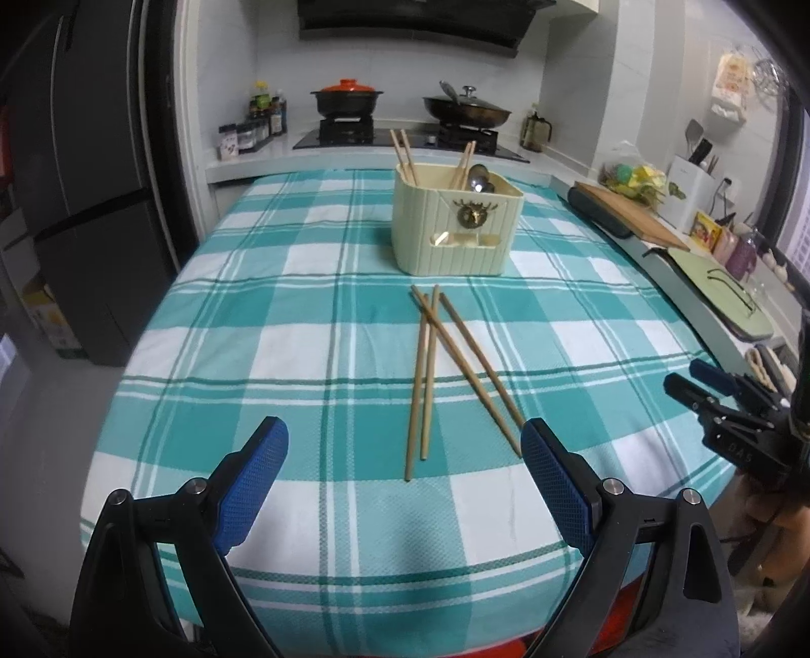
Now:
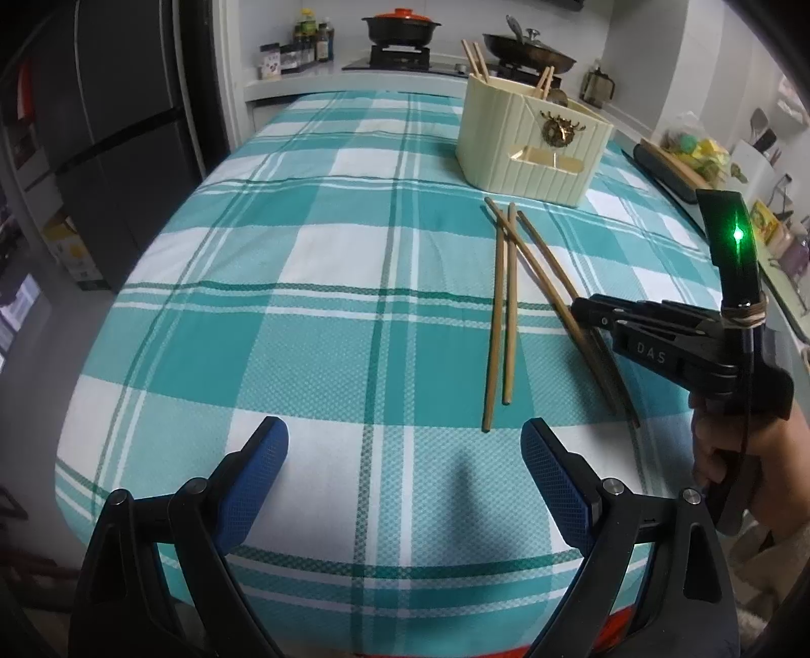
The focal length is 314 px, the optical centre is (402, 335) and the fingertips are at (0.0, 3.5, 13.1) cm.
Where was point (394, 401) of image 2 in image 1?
[340, 464]
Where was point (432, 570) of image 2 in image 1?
[375, 579]
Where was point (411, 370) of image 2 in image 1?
[351, 441]
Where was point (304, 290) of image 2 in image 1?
[269, 384]
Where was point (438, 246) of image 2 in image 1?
[371, 337]
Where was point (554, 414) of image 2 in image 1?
[463, 465]
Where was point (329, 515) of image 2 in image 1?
[299, 544]
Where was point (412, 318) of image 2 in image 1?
[350, 401]
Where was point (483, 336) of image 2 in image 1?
[405, 409]
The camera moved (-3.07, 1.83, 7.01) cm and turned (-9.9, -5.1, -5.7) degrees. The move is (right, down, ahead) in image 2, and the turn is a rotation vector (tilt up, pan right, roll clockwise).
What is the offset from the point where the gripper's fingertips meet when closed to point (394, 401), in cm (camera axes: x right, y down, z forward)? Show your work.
In image 1: (340, 464)
Lens distortion: too large to triangulate
Estimated depth ≈ 17.1 cm
Right of the camera = (x − centre x) × depth ÷ focal length = (394 − 402) × 17.1 ÷ 314 = -0.4 cm
Down from the camera = (y − centre y) × depth ÷ focal length = (401 − 335) × 17.1 ÷ 314 = 3.6 cm
From the fingertips = (right, down, depth) − fingertips = (-0.4, 3.6, 17.1) − (0.0, 3.5, 13.1) = (-0.4, 0.1, 4.0) cm
If I closed now, would that point be between the fingertips? no
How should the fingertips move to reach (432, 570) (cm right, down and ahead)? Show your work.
In image 1: (375, 579)
Lens distortion: too large to triangulate
Estimated depth ≈ 11.6 cm
Right of the camera ≈ 1.4 cm
Down from the camera ≈ 11.0 cm
From the fingertips = (right, down, depth) − fingertips = (1.4, 11.0, 11.6) − (0.0, 3.5, 13.1) = (1.4, 7.5, -1.5) cm
If I closed now, would that point be between the fingertips? no
